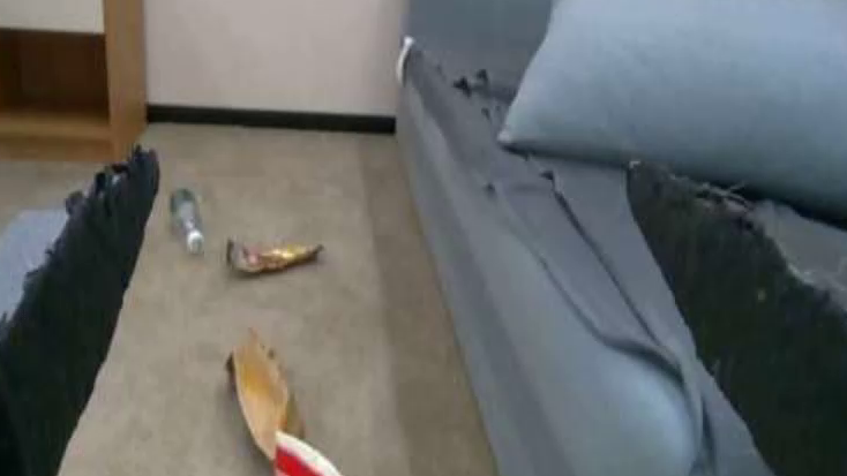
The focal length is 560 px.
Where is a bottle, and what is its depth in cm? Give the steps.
Position in the image: (182, 203)
Edges: (180, 189), (192, 254)
Apparent size = √((192 - 180)² + (254 - 189)²) = 66 px
Physical size ≈ 13.8 cm
Distance = focal length · physical size / apparent size = 560 · 13.8 / 66 = 117.1 cm
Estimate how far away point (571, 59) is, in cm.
80.6
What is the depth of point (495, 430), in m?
0.77
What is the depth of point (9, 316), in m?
0.07
